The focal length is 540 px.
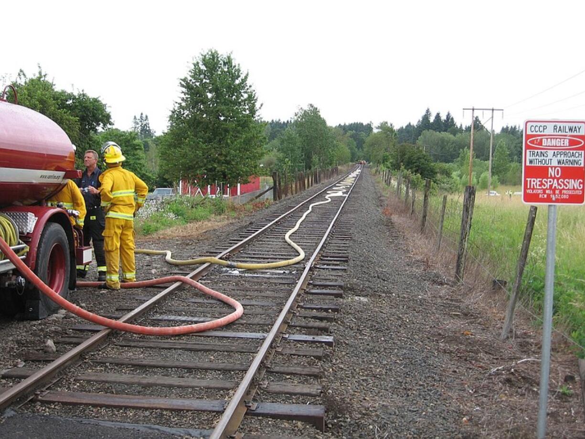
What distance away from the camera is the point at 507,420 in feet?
12.9

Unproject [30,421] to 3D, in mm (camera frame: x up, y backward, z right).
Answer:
(-1358, -3598, -1759)

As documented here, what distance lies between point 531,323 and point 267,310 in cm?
322

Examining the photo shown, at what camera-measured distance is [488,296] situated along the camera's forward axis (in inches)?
298

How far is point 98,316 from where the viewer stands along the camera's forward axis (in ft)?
17.4

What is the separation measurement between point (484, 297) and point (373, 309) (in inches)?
70.7

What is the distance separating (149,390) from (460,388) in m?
2.58

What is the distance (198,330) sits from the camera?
559 centimetres

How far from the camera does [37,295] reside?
5872mm

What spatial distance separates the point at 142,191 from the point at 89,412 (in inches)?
177

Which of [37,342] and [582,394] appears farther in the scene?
[37,342]

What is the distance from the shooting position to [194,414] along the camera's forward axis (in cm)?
379

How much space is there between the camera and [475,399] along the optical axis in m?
4.33

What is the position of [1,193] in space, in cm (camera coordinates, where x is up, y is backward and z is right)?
(26, -538, -293)

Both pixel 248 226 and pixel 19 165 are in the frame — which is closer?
pixel 19 165

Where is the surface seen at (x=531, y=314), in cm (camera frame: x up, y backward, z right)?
(-115, -646, 288)

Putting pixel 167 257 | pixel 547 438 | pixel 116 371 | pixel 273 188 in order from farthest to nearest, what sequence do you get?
pixel 273 188 > pixel 167 257 > pixel 116 371 > pixel 547 438

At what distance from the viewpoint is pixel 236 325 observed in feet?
19.5

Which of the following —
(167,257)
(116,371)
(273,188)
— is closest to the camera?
(116,371)

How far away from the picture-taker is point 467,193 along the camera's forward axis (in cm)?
859

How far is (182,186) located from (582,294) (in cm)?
3371

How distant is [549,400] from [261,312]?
3232mm

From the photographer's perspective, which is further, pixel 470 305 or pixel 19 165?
pixel 470 305
